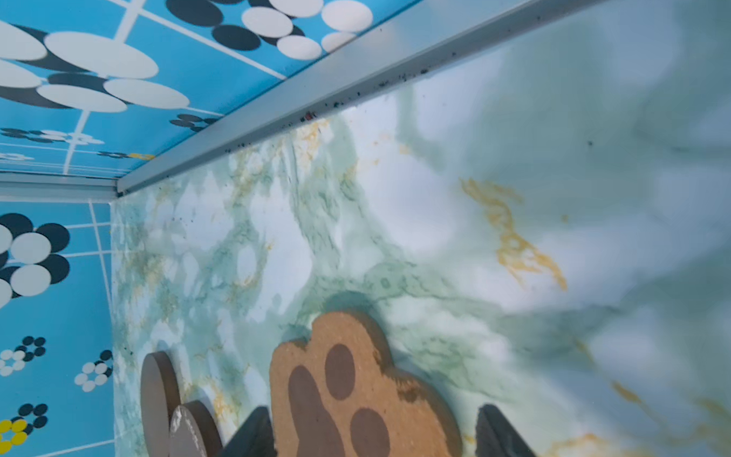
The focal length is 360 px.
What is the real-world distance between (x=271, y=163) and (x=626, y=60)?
0.566ft

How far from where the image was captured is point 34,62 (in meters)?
0.227

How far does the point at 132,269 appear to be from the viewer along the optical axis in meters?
0.487

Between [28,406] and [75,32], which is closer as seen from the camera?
[75,32]

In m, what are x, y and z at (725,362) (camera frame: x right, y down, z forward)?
(0.076, 0.026, 0.075)

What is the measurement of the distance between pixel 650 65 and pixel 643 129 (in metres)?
0.014

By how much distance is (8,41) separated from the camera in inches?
8.05

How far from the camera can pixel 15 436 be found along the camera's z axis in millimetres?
590

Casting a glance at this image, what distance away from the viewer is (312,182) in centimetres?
18.2

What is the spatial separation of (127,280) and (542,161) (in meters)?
0.572

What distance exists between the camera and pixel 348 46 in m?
0.186

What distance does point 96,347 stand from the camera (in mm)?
660

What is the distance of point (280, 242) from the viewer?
206mm

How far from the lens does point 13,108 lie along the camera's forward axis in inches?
12.05

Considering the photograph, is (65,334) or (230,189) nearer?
(230,189)

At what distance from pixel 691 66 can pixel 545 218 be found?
4.4 cm

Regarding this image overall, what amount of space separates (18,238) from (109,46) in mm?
576

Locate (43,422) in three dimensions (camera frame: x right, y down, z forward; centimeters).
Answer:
(-52.7, 29.6, 61.1)

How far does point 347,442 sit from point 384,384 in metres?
0.039

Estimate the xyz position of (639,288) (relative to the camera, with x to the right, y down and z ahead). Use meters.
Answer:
(0.066, 0.013, 0.086)

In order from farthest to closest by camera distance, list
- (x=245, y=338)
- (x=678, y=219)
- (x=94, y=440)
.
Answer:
(x=94, y=440)
(x=245, y=338)
(x=678, y=219)

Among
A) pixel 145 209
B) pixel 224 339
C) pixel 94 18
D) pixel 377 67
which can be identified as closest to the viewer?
pixel 377 67

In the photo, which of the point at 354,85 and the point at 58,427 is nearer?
the point at 354,85
